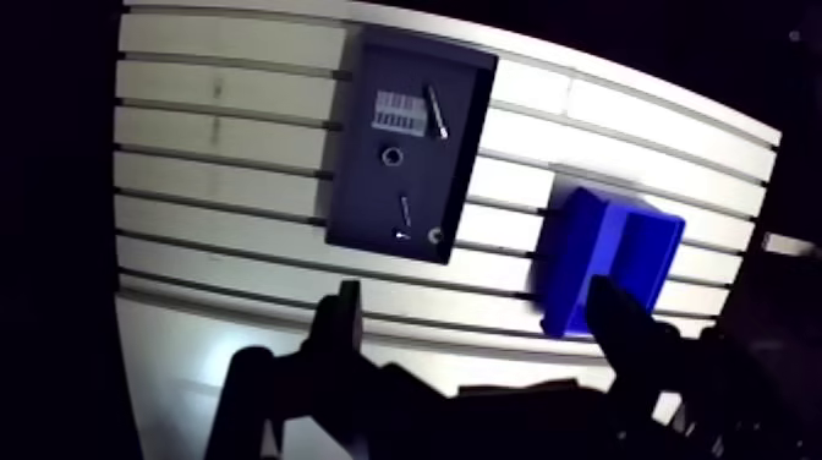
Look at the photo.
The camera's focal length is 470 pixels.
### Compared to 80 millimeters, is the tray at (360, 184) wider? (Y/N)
Y

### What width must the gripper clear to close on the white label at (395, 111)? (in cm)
Maybe 3.6 centimeters.

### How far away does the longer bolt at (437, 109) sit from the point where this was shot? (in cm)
The depth is 42.4 centimeters.

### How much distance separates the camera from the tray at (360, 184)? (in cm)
Estimated at 45.8 centimeters.

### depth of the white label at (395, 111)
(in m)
The depth is 0.433 meters.

